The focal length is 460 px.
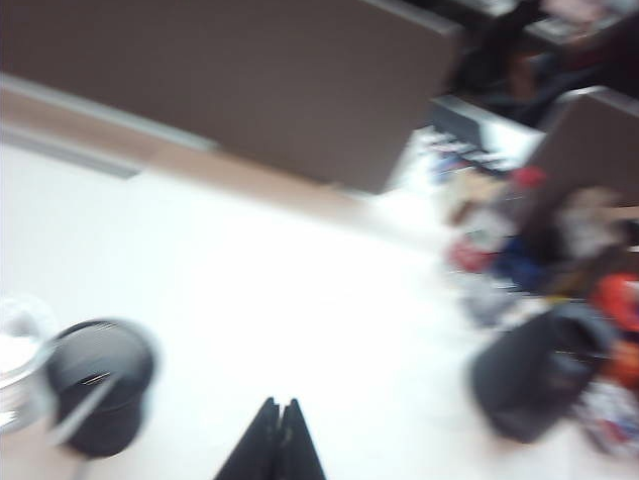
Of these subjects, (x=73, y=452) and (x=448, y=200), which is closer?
(x=73, y=452)

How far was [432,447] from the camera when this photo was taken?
54.7cm

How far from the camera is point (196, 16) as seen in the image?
2.205ft

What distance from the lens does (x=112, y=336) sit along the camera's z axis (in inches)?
16.42

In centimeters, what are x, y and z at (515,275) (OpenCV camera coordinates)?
(33.5, 6.0, 78.4)

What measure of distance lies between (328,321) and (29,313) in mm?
357

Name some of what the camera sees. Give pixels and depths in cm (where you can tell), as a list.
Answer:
- black mesh cup [101, 386]
- bare white table [301, 302]: 64.1 cm

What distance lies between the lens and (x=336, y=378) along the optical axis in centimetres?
57.2

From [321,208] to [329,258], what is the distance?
0.12 metres

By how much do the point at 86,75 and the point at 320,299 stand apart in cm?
52.5

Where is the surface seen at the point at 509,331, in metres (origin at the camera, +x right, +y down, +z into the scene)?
(0.244, 0.118, 0.590)

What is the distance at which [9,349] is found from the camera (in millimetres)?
361

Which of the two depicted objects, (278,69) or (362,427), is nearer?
(362,427)

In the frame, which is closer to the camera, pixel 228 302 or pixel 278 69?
pixel 228 302

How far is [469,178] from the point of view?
39.81 inches

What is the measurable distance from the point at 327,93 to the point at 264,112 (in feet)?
0.37

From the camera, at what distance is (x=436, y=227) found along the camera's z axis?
0.90 metres

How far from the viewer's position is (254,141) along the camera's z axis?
32.29 inches
